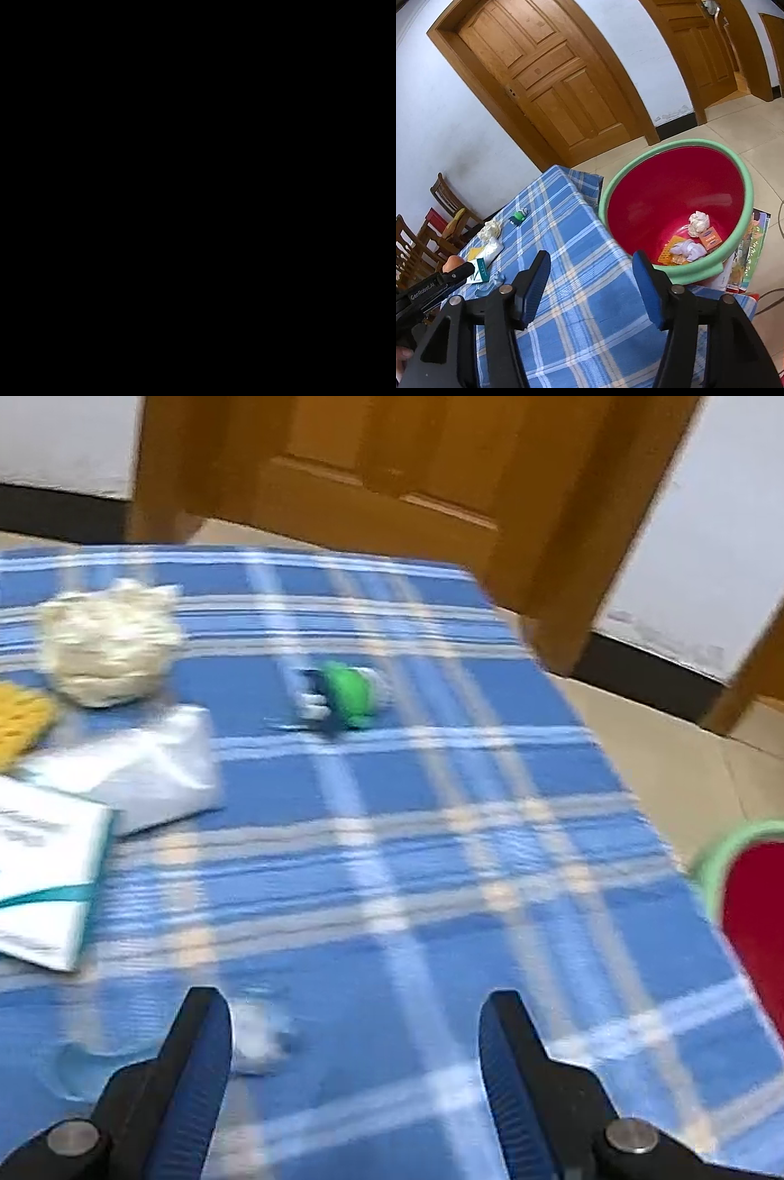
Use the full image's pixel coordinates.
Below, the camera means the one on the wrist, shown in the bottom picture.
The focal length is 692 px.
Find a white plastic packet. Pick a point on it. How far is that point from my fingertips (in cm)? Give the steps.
Where the fingertips would meet: at (362, 1010), depth ~ 13.1 cm
White plastic packet: at (137, 767), depth ~ 22.0 cm
Ahead = object depth - fingertip depth = 22.0 - 13.1 = 8.9 cm
Right of the fingertips ~ -7.5 cm
Down from the fingertips ~ -5.6 cm
Distance = sqrt(ahead**2 + right**2 + down**2) = sqrt(8.9**2 + (-7.5)**2 + (-5.6)**2) = 12.9 cm
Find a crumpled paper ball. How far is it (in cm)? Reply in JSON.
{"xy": [112, 638], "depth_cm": 23.7}
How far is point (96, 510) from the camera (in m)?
1.258
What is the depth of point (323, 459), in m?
1.360
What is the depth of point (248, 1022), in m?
0.185
